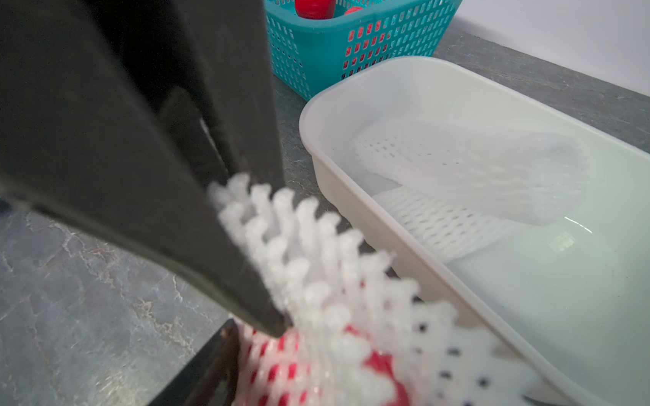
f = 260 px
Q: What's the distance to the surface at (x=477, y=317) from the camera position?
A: Roughly 11.4 centimeters.
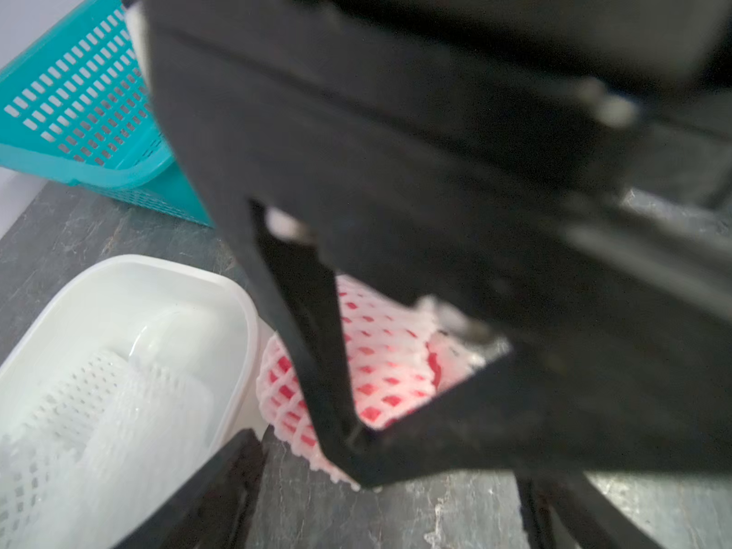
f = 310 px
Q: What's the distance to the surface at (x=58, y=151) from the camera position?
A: Roughly 33.3 centimeters.
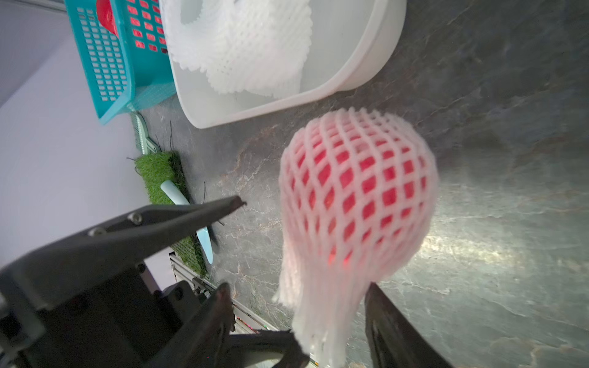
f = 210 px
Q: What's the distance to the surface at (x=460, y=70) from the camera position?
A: Roughly 12.6 centimeters.
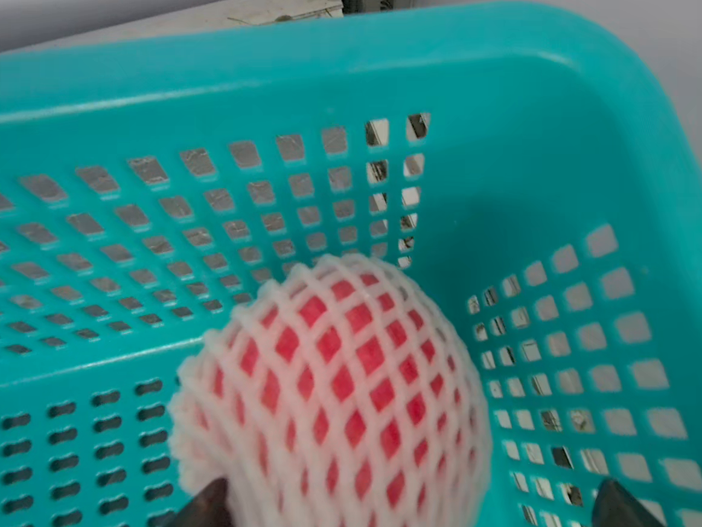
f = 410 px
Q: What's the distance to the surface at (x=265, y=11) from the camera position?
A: Roughly 23.6 centimeters.
